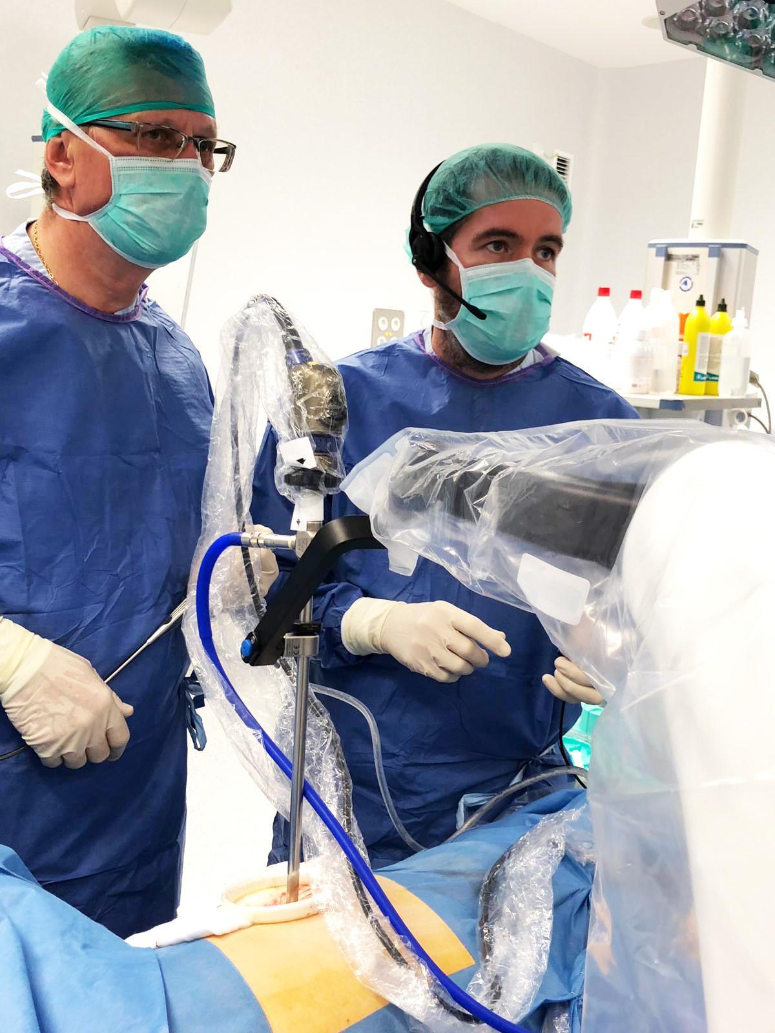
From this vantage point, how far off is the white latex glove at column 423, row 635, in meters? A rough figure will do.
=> roughly 1.50 m
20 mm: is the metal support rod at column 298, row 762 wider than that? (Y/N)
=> N
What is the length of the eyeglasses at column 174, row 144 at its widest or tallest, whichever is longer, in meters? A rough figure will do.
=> roughly 0.17 m
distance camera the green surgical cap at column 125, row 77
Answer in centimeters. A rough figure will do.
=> roughly 161 cm
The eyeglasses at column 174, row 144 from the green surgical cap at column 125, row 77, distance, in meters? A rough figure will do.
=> roughly 0.10 m
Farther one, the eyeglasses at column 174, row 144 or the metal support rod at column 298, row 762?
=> the eyeglasses
